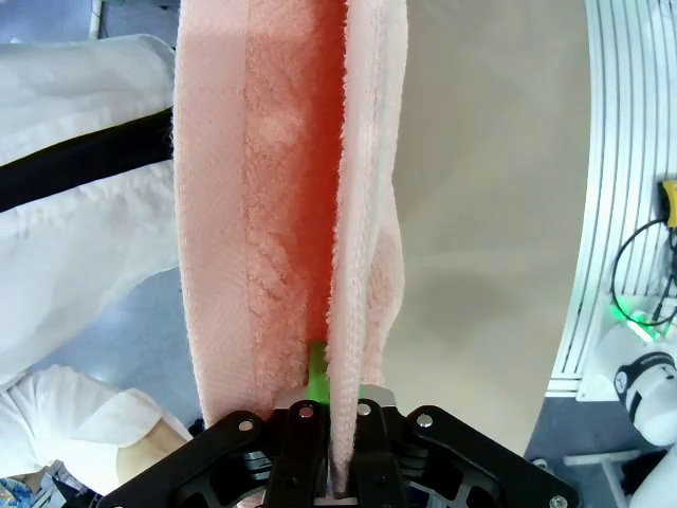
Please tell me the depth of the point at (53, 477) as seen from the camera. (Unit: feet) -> 7.4 ft, roughly.
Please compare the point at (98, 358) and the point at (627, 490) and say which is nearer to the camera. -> Pretty sure it's the point at (627, 490).
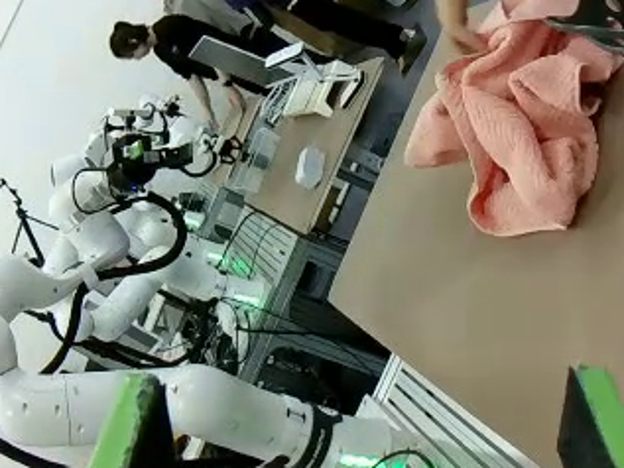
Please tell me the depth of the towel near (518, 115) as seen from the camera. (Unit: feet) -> 2.6 ft, roughly.
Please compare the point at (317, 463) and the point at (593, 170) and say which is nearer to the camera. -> Pretty sure it's the point at (593, 170).
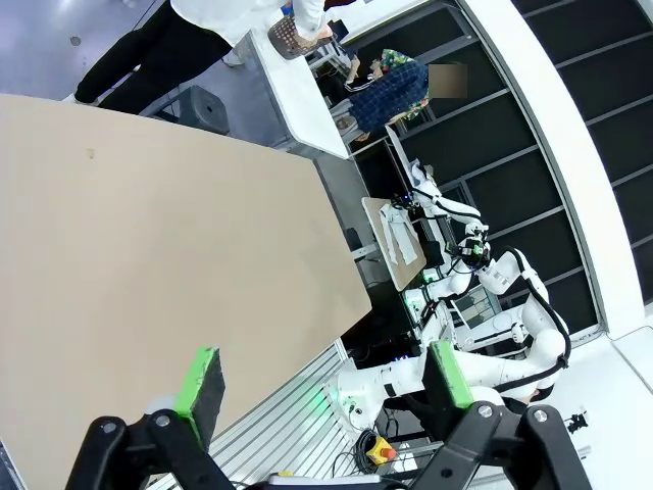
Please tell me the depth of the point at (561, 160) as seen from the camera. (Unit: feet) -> 11.9 ft, roughly.
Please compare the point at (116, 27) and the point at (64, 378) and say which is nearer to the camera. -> Pretty sure it's the point at (64, 378).
